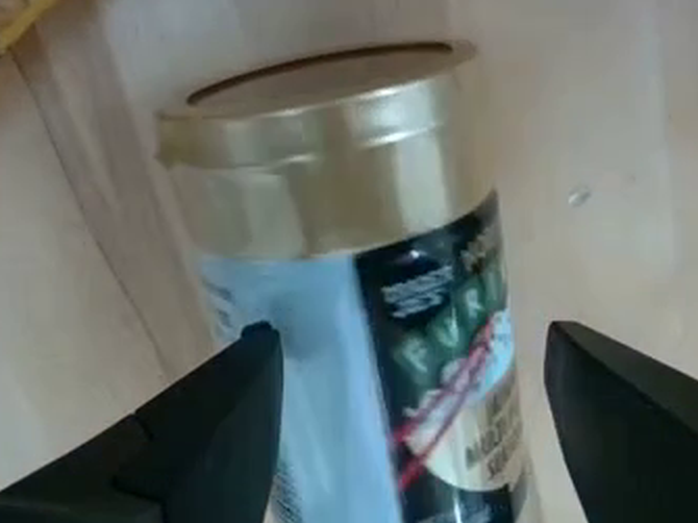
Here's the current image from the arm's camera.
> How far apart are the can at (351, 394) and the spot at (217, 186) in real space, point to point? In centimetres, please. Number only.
4.1
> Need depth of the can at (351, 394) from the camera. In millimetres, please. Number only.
115
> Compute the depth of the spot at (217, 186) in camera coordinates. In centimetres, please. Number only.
11.1
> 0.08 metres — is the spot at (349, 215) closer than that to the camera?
no
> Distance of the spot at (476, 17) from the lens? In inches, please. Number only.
5.8
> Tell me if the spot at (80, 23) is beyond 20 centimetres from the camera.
no
